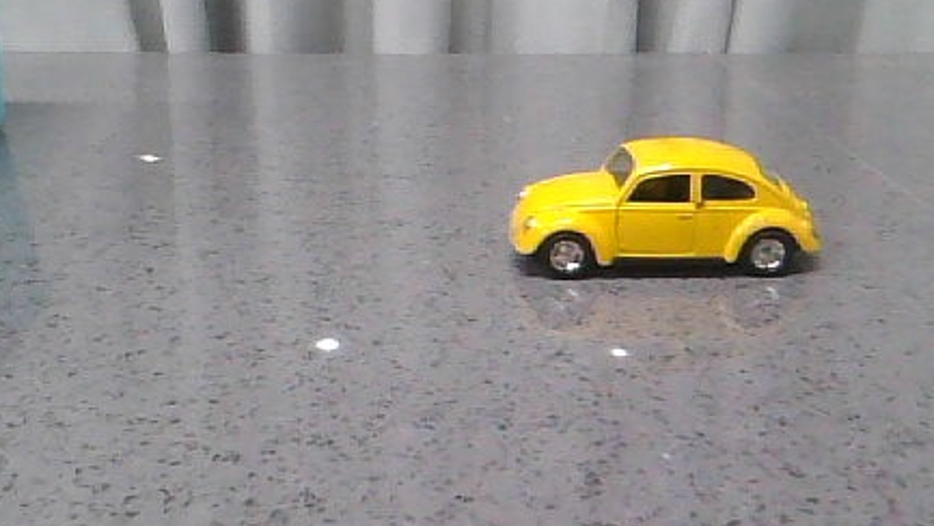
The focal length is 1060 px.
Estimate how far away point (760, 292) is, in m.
0.359
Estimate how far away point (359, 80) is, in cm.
86.7
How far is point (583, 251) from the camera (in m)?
0.356
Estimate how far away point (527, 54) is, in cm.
76.9
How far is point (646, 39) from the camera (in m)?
0.783
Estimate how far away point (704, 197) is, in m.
0.354
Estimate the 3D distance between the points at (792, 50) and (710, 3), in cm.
7.7
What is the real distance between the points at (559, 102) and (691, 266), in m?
0.431
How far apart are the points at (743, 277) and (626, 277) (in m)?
0.039
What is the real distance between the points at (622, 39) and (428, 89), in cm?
14.1
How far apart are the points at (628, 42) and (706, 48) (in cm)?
5.4
